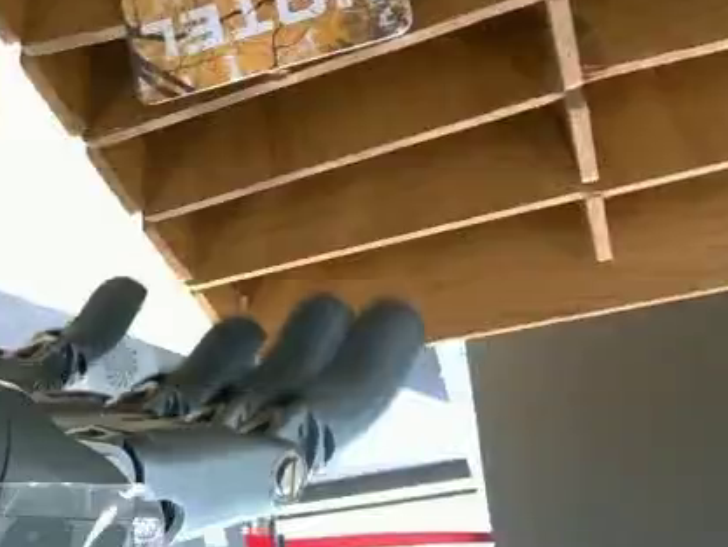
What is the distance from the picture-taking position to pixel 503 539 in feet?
0.894

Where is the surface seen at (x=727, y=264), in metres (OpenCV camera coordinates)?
(0.083, -0.002, 0.190)

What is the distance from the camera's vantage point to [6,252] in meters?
0.408

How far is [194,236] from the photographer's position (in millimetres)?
181

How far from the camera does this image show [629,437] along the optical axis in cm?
27.5

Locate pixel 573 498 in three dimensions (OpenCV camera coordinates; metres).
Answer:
(0.068, 0.075, 0.271)

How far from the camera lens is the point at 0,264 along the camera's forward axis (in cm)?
41.9

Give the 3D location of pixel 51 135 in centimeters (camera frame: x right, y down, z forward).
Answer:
(-13.7, -6.0, 31.2)

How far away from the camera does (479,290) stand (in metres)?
0.202

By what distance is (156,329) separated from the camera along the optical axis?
56.8 centimetres

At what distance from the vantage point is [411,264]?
0.207 meters

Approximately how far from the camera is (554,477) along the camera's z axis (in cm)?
27.6
